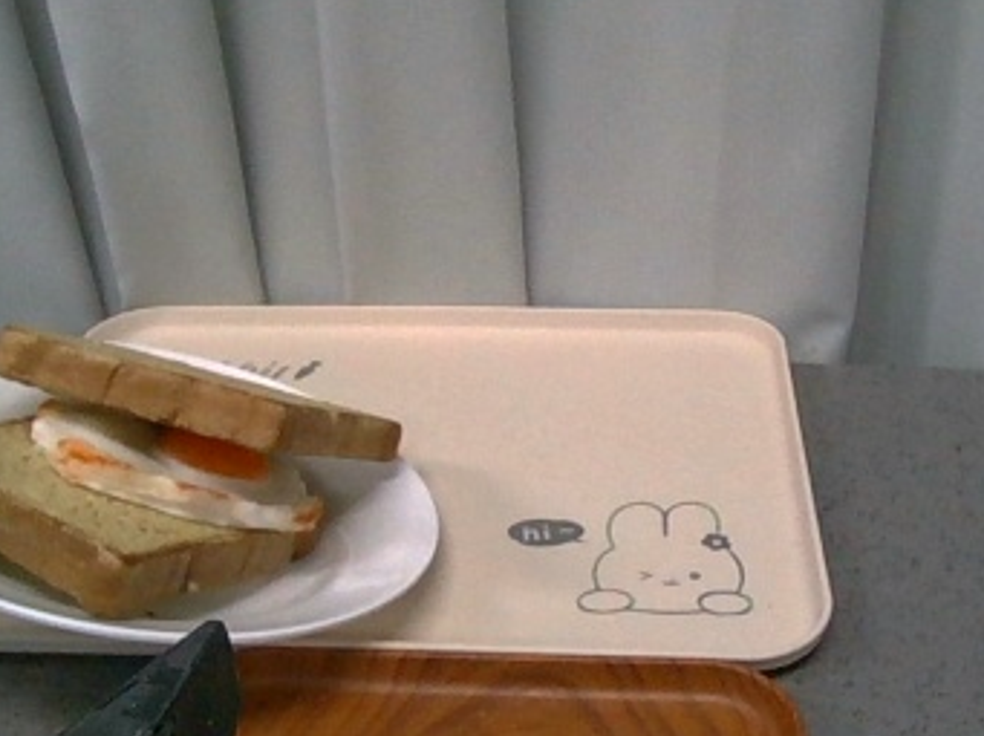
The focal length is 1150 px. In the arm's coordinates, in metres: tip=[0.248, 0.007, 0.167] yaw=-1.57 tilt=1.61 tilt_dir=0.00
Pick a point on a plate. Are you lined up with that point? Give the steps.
Plate: at (365, 552)
Where the gripper would land if lowered vertically: below the picture
Gap right in the picture ≈ -0.108 m
Gap up in the picture ≈ 0.307 m
Picture right, in the arm's axes = (cos(yaw), sin(yaw)) = (cos(-1.57), sin(-1.57)) = (0.001, -1.000)
Picture up, in the arm's axes = (-sin(yaw), cos(yaw)) = (1.000, 0.001)
Move = gap right × picture right + gap up × picture up = -0.108 × (0.001, -1.000) + 0.307 × (1.000, 0.001) = (0.307, 0.108) m
New position = tip + move = (0.248, 0.007) + (0.307, 0.108) = (0.555, 0.115) m
Distance to move = √(0.307² + 0.108²) = 0.325 m
Lined up (within 0.02 m)? 0.325 ≥ 0.02, so no
